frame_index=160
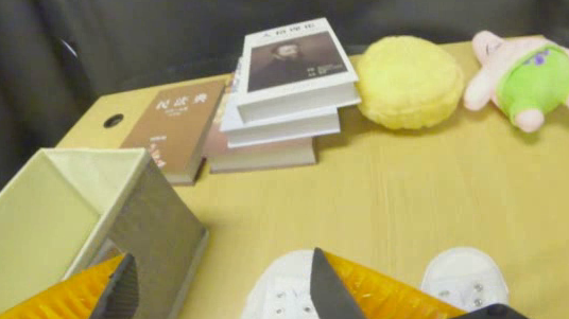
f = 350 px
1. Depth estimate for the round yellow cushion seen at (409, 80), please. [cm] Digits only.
45.8
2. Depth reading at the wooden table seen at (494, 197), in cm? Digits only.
37.6
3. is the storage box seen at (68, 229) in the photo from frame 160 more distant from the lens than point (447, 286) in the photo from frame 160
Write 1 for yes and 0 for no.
1
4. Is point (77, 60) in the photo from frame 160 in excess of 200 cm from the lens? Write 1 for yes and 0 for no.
0
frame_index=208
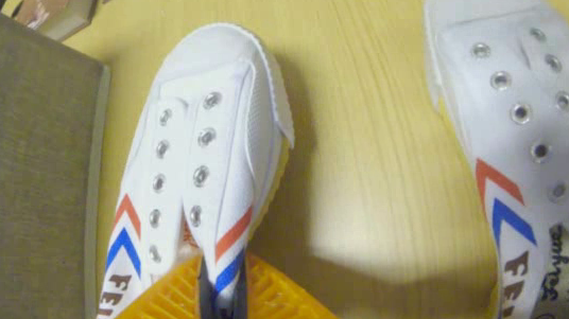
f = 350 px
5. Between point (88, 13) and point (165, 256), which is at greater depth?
point (88, 13)
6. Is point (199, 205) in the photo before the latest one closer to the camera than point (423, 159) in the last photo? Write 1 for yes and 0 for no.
0
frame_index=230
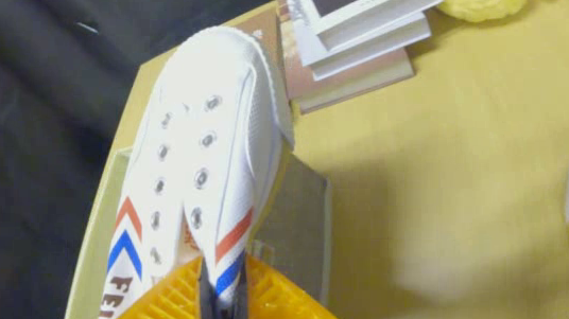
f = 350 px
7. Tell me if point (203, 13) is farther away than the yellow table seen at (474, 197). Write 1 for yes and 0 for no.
1
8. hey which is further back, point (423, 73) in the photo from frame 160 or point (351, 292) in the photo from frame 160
point (423, 73) in the photo from frame 160
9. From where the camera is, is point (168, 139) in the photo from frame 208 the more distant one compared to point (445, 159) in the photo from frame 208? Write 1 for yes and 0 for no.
0
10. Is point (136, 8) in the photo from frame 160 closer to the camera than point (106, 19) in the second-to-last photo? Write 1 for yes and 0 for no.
0
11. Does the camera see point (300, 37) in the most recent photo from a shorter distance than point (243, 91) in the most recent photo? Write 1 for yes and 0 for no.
0
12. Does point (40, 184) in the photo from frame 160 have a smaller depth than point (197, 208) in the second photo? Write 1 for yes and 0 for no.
0
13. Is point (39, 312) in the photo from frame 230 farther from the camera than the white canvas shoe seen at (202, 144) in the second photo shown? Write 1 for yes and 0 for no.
1
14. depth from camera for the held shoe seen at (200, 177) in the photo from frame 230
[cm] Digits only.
13.7
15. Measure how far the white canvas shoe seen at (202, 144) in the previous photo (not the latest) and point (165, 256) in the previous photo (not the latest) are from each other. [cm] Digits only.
5.7
